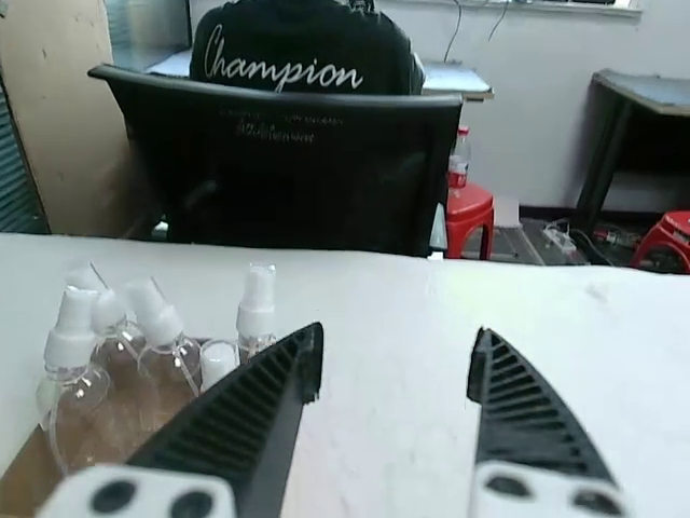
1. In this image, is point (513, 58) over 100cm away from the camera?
yes
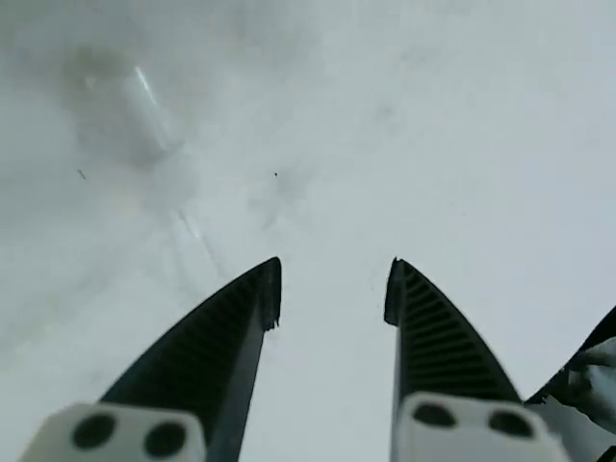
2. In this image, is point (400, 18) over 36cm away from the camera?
no
